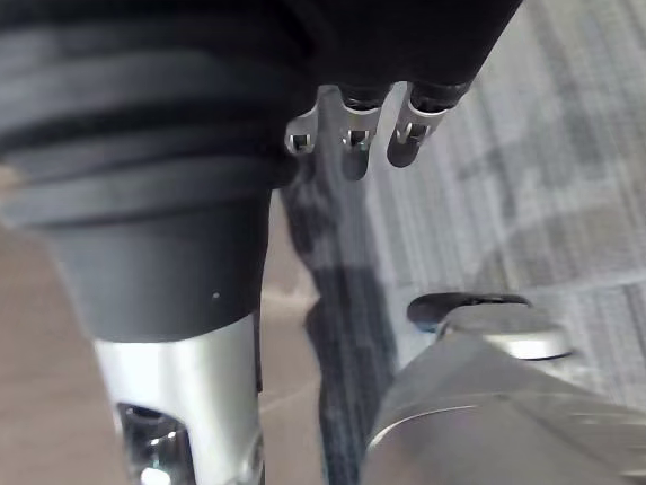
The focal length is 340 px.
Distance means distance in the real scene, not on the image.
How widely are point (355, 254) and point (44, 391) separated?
51.6cm

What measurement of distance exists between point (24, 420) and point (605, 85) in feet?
2.49

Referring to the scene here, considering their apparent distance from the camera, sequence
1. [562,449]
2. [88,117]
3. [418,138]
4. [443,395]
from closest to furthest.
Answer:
[88,117] → [562,449] → [443,395] → [418,138]

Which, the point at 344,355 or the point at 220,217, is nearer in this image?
the point at 220,217

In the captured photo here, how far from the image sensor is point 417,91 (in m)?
0.13

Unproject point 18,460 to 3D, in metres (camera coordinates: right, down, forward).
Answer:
(-0.163, 0.117, 0.169)

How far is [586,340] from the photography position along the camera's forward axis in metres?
0.49

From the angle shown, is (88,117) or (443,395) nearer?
(88,117)

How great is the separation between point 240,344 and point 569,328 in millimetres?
581

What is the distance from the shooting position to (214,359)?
0.06m

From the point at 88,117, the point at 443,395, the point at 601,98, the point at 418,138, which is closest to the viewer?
the point at 88,117

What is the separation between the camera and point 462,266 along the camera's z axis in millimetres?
569

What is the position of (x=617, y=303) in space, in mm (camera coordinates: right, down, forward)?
(406, 86, 480)

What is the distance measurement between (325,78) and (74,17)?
57 mm

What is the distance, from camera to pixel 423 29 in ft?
0.26

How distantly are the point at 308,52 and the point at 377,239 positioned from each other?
0.58 m

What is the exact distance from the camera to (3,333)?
17.5 cm

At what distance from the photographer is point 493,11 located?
7.9 cm

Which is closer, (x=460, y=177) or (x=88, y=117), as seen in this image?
(x=88, y=117)

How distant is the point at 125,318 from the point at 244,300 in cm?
1.9

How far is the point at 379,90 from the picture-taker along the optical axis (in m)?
0.13

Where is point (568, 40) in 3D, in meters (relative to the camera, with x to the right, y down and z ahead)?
(0.383, -0.316, 0.555)

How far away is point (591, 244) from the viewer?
0.50 meters
